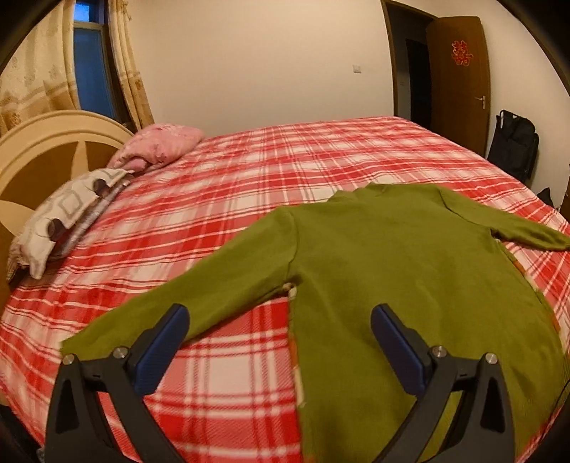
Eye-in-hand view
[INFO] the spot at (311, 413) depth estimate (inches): 5
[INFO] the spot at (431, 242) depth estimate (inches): 10
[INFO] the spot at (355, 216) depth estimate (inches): 14
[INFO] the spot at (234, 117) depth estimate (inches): 68
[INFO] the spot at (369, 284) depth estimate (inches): 9
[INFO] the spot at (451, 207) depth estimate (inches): 13
